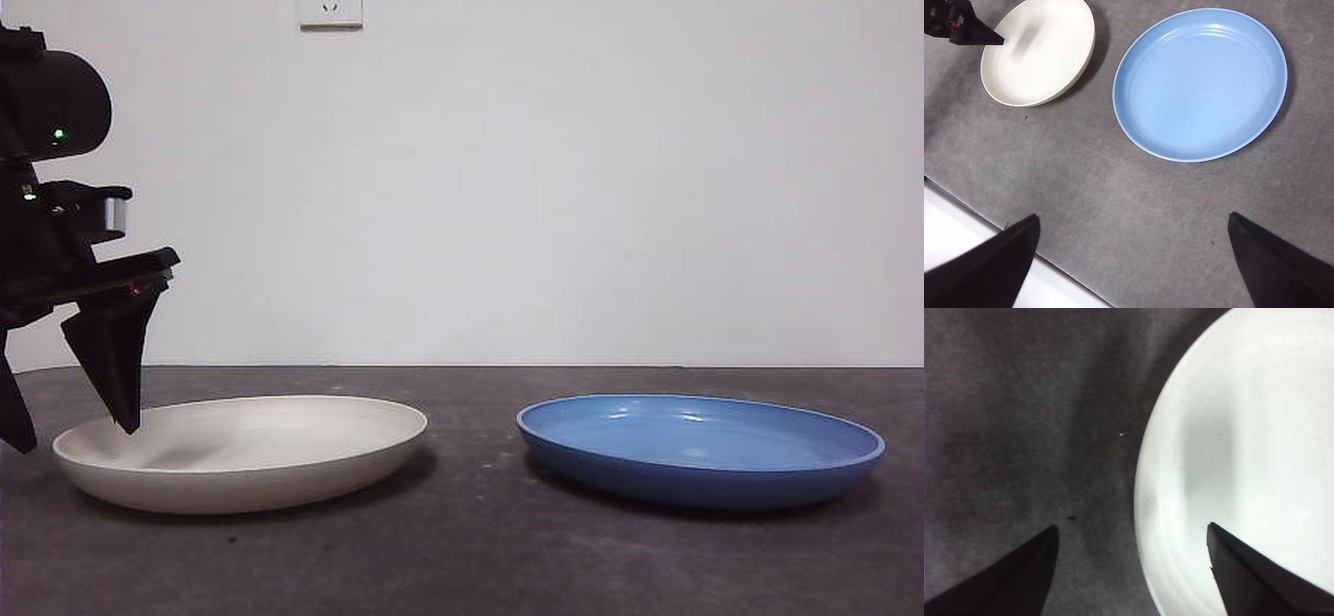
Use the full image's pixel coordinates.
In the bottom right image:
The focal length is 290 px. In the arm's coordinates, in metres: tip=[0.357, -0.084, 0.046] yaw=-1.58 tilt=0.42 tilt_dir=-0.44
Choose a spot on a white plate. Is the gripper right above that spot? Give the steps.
White plate: at (1258, 436)
Going straight down, the gripper lands at: (1134, 530)
Error right in the image ~ 0.072 m
Error up in the image ~ 0.044 m
Image right, in the arm's axes = (cos(yaw), sin(yaw)) = (cos(-1.58), sin(-1.58)) = (-0.009, -1.000)
Image up, in the arm's axes = (-sin(yaw), cos(yaw)) = (1.000, -0.009)
Move = error right * image right + error up * image up = 0.072 * (-0.009, -1.000) + 0.044 * (1.000, -0.009) = (0.043, -0.072) m
Target = tip + move = (0.357, -0.084) + (0.043, -0.072) = (0.400, -0.156) m
Distance to move = sqrt(0.043**2 + (-0.072)**2) = 0.084 m
Lined up (within 0.02 m)? 0.084 >= 0.02, so no
